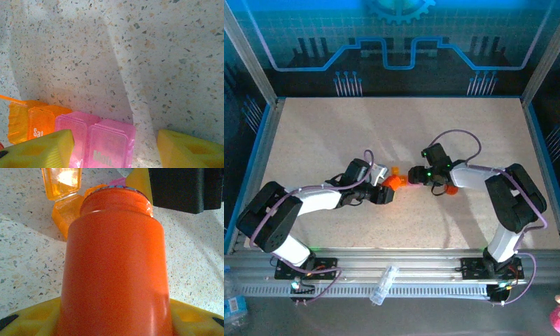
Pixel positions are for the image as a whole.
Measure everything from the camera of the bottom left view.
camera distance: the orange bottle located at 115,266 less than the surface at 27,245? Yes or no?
Yes
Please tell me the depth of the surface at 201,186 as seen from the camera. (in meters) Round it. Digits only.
0.09
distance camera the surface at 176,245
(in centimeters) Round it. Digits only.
20
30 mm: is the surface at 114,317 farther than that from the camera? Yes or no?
Yes
